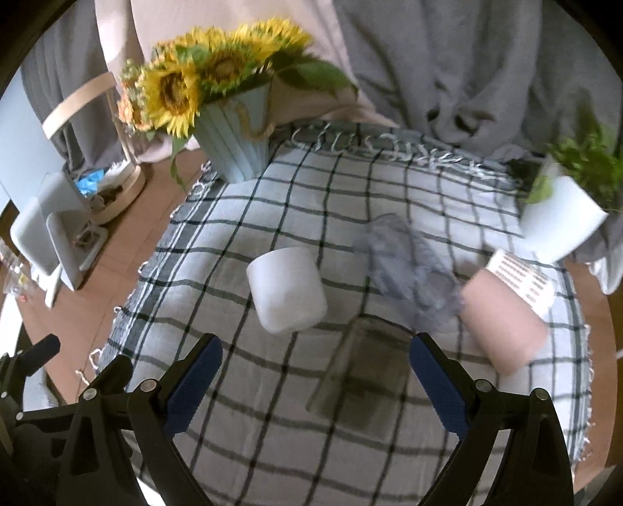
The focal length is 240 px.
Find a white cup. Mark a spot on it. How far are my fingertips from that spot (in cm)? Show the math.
Where the fingertips would meet: at (317, 333), depth ≈ 12.9 cm
White cup: at (286, 289), depth ≈ 20.1 cm
Forward = object depth − fingertip depth = 20.1 − 12.9 = 7.2 cm
Right of the fingertips ≈ -2.5 cm
Down from the fingertips ≈ -1.8 cm
Distance = √(forward² + right² + down²) = √(7.2² + (-2.5)² + (-1.8)²) = 7.8 cm
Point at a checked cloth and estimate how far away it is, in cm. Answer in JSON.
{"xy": [273, 448], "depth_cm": 17.5}
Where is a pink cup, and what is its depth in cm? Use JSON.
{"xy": [502, 318], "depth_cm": 17.3}
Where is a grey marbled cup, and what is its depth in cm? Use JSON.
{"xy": [408, 273], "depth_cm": 20.2}
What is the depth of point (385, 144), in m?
0.39
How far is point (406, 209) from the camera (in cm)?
32.8
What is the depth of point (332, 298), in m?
0.26
